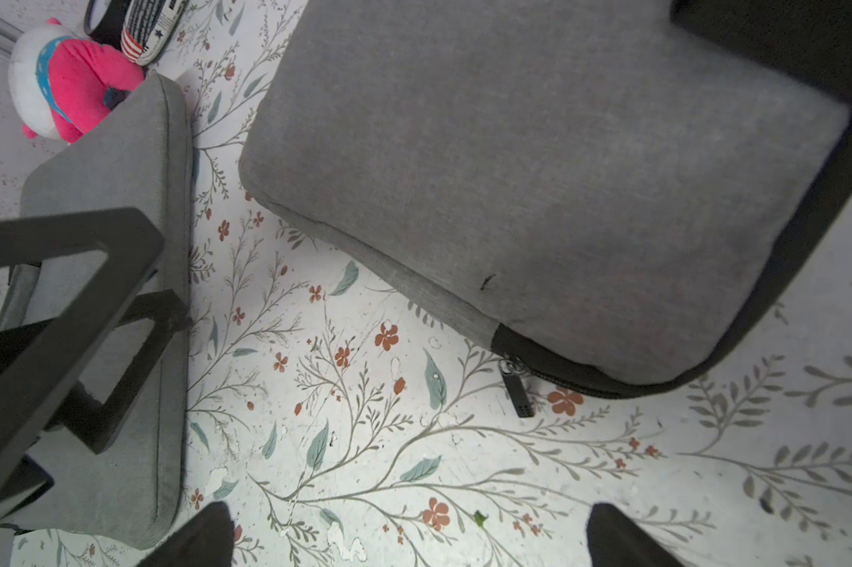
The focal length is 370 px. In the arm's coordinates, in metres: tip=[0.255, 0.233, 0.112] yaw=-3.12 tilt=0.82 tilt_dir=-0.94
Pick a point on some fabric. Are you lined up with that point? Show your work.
Fabric: pixel (556, 131)
Spot straight below the gripper: (521, 466)
Error right in the image ≈ 0.032 m
Error up in the image ≈ 0.133 m
Image right, in the arm's axes = (cos(yaw), sin(yaw)) = (cos(-3.12), sin(-3.12)) = (-1.000, -0.022)
Image up, in the arm's axes = (-sin(yaw), cos(yaw)) = (0.022, -1.000)
Move = error right * image right + error up * image up = 0.032 * (-1.000, -0.022) + 0.133 * (0.022, -1.000) = (-0.029, -0.134) m
Goal = tip + move = (0.255, 0.233) + (-0.029, -0.134) = (0.226, 0.099) m
Distance to move = sqrt((-0.029)^2 + (-0.134)^2) = 0.137 m
Lined up (within 0.02 m)? 0.137 >= 0.02, so no
